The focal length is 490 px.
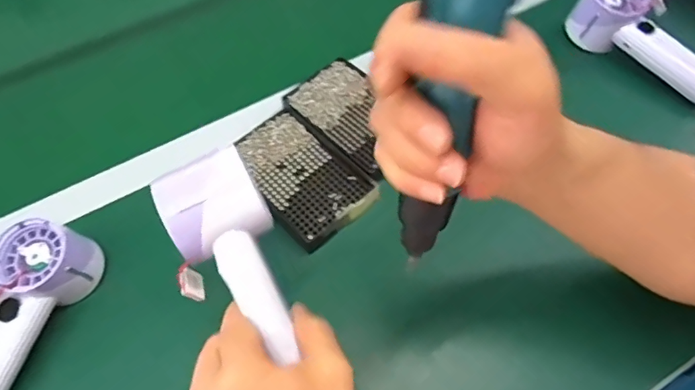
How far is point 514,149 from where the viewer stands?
0.231 meters

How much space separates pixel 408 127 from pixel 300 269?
338 mm

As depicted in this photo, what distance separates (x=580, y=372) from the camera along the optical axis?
50.6cm

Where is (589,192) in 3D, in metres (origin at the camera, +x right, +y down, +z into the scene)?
(0.139, -0.002, 0.279)

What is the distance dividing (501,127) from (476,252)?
1.075ft

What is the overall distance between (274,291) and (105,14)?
74.7cm

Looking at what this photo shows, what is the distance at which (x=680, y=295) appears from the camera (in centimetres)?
35.2

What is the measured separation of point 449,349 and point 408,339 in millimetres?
48

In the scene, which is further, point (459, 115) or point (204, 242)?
point (204, 242)

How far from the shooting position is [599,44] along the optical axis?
1.814ft

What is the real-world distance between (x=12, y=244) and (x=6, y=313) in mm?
57

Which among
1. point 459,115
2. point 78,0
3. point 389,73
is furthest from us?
point 78,0

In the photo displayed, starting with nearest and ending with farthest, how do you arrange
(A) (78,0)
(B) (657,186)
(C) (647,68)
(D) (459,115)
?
(D) (459,115) → (B) (657,186) → (C) (647,68) → (A) (78,0)

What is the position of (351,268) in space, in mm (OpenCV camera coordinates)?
(4, 82, 544)

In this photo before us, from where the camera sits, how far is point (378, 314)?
55.0 centimetres

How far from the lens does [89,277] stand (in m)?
0.426

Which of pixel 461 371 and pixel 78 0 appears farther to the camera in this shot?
pixel 78 0

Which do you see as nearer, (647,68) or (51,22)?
(647,68)

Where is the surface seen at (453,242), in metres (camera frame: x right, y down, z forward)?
(0.116, 0.052, 0.535)

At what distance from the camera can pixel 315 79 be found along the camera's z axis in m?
0.530

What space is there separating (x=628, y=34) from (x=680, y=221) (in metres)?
0.325

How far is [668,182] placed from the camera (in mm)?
281

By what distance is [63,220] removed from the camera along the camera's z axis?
0.442 meters
